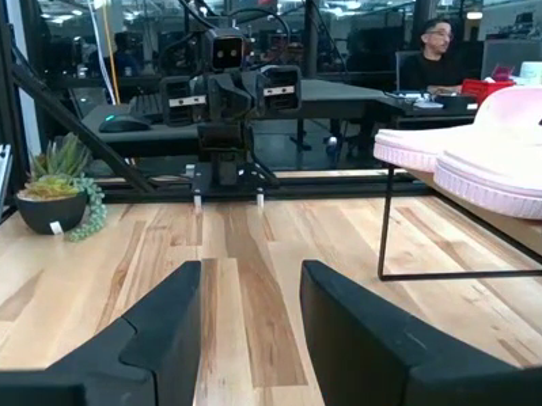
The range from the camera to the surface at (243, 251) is 57.6 cm.
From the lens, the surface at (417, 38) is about 355.5 cm away.
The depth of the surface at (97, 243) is 58.2 cm.
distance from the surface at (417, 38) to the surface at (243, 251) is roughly 346.1 cm
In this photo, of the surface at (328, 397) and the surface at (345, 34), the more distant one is the surface at (345, 34).
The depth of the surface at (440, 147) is 36.4 cm.
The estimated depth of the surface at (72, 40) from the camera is 319.0 cm.
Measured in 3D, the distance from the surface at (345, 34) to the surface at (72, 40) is 208.5 cm.
